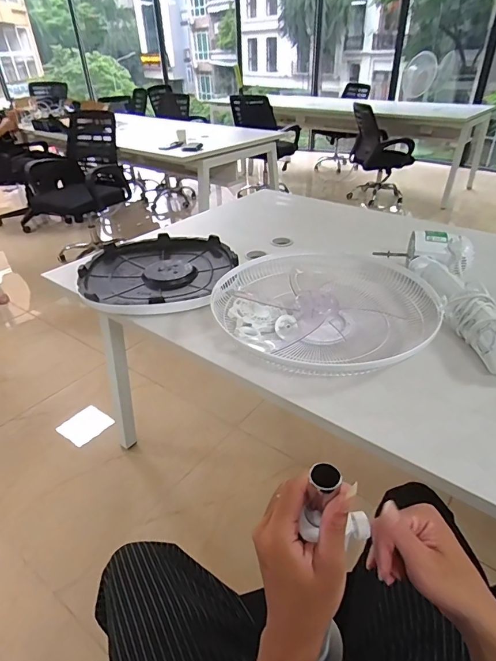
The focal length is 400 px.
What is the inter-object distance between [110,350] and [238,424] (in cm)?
57.1

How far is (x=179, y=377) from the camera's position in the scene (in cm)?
189.5

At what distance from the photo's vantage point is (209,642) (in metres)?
0.50

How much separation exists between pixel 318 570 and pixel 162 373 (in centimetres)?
174.5

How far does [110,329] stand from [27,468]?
747 millimetres

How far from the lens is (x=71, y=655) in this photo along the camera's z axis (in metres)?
1.02

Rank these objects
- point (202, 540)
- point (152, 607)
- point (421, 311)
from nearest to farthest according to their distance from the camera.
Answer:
point (152, 607) → point (421, 311) → point (202, 540)

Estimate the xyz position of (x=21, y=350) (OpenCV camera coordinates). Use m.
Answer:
(-1.306, 0.124, 2.357)

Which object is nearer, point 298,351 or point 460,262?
point 298,351

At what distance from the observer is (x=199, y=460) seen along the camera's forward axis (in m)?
1.58

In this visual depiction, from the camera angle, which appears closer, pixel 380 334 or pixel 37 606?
pixel 380 334

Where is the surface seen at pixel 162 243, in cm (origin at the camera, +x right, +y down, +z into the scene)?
(-25.7, -25.8, 124.1)

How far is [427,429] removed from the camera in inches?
23.73

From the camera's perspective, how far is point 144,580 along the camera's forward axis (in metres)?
0.59

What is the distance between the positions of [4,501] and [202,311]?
1168 mm

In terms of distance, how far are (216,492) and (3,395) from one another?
134.5cm

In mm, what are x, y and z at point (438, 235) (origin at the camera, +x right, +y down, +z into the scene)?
(458, -224, 971)

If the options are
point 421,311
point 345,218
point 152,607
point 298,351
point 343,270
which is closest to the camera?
point 152,607

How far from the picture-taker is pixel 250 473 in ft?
4.55

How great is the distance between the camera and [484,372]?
71.9 cm

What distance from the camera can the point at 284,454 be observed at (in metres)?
1.53

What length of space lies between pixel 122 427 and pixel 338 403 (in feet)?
3.96

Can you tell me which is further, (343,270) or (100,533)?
(100,533)
